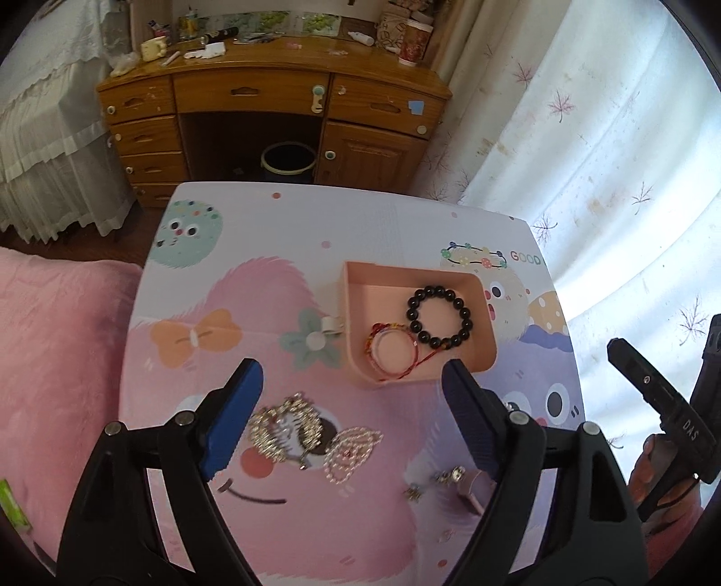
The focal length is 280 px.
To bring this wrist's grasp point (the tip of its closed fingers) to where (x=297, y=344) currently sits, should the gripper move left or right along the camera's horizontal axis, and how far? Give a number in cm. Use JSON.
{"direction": "left", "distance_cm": 6.2}

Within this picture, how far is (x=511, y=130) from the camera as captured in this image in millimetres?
418

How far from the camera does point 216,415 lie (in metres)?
0.074

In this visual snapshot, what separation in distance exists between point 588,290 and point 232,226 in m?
0.574

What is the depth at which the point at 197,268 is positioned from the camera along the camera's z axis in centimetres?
31.0

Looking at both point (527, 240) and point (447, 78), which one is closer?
point (527, 240)

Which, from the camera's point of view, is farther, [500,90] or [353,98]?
[353,98]

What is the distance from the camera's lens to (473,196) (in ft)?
1.888

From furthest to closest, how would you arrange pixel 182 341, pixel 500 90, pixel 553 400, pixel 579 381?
1. pixel 500 90
2. pixel 579 381
3. pixel 553 400
4. pixel 182 341

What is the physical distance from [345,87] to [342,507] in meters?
0.883

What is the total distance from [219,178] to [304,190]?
3.174ft

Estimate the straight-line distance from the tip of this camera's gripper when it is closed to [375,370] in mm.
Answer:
174

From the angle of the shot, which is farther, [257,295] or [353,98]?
[353,98]

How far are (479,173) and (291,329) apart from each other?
51.5cm

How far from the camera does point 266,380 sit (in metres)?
0.267

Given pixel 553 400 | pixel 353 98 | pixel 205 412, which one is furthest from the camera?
pixel 353 98

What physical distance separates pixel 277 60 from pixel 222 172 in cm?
71.4

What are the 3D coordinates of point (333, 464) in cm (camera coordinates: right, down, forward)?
(-2.1, 18.4, 23.7)

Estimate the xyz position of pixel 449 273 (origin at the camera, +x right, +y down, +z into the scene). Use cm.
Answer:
(11.8, -1.2, 32.8)

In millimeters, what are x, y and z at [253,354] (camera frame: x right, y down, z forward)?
(-108, 76, 278)

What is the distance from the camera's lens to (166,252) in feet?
1.015

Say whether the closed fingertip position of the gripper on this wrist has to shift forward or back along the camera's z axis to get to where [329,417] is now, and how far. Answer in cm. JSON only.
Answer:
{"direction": "forward", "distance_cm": 13.1}

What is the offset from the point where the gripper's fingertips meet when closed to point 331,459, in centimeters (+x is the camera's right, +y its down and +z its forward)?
(-2.2, 14.3, 10.9)

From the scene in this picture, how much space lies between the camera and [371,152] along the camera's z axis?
83.9 cm

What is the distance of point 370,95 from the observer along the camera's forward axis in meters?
0.656

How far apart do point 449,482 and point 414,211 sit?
39.2 cm

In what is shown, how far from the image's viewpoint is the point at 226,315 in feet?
0.955
